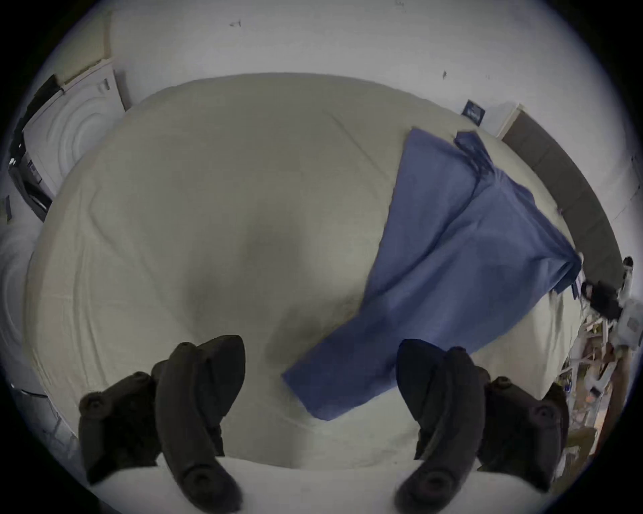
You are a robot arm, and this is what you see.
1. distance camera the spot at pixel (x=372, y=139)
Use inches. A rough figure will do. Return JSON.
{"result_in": 9}
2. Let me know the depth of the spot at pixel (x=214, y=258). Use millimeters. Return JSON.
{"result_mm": 121}
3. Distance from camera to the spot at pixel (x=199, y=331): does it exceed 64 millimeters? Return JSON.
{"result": true}
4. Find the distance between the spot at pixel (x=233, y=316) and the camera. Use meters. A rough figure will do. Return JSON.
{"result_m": 0.11}
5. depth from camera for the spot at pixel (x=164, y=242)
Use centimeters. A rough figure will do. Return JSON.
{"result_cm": 12}
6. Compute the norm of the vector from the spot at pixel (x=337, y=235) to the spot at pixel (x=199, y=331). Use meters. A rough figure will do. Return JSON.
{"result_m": 0.12}
